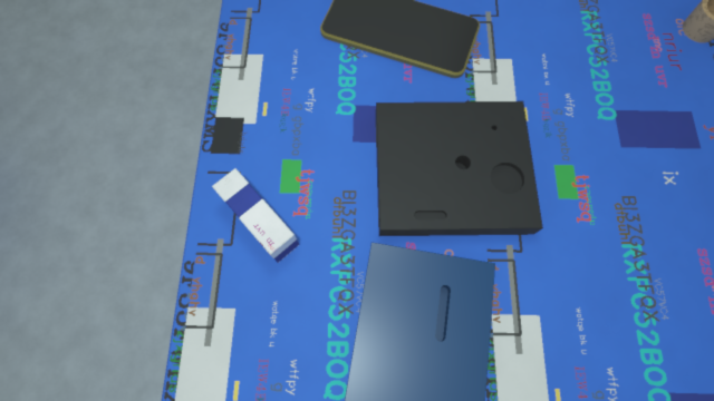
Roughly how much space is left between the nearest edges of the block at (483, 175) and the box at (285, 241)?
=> Around 7 cm
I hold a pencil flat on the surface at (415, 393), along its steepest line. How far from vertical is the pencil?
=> Around 90 deg
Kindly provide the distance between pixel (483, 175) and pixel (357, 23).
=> Around 20 cm
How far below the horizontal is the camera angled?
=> Around 71 deg
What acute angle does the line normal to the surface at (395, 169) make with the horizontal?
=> Around 90 deg
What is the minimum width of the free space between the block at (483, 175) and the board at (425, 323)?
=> Around 1 cm
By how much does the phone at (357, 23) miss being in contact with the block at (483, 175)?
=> Around 4 cm
